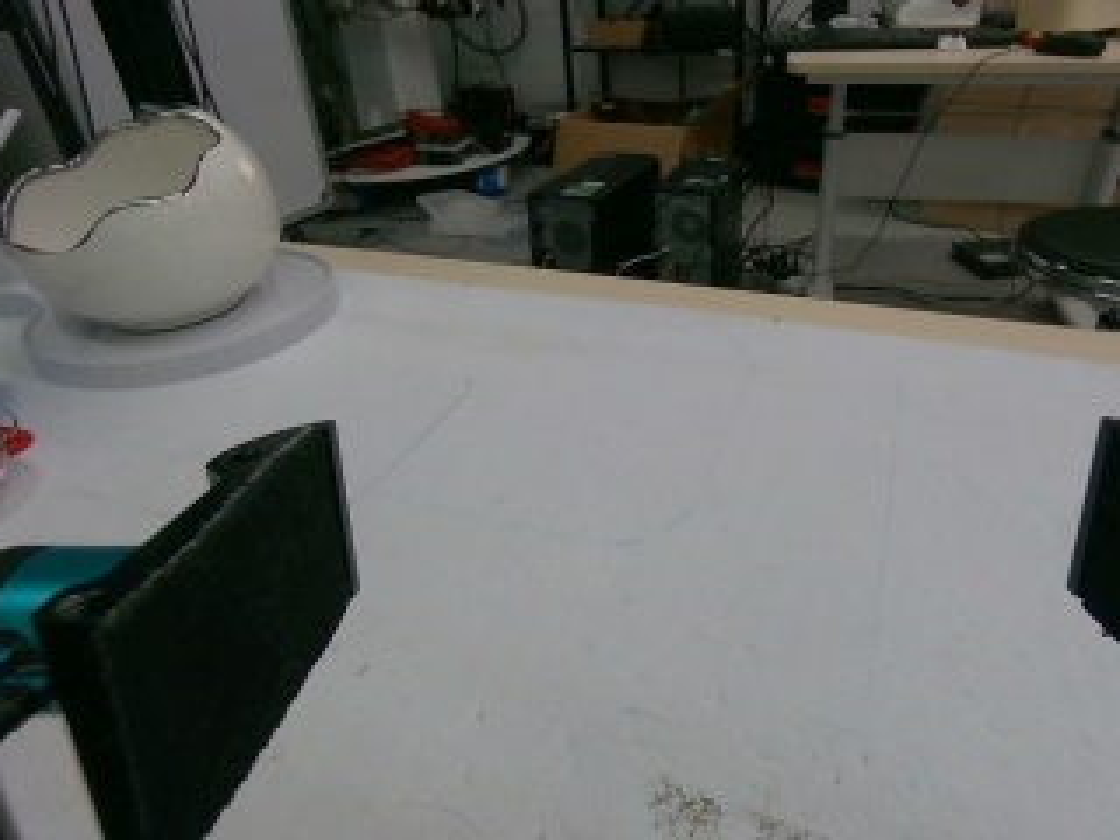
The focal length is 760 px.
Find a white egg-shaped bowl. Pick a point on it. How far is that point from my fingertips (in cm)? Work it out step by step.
Where the fingertips would meet: pixel (689, 463), depth ~ 11.2 cm
White egg-shaped bowl: pixel (141, 222), depth ~ 36.1 cm
Ahead = object depth - fingertip depth = 36.1 - 11.2 = 24.9 cm
Right of the fingertips ~ -24.1 cm
Down from the fingertips ~ -10.1 cm
Distance = sqrt(ahead**2 + right**2 + down**2) = sqrt(24.9**2 + (-24.1)**2 + (-10.1)**2) = 36.1 cm
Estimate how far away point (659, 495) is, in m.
0.30
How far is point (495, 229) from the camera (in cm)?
255.8
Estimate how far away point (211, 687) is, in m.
0.06
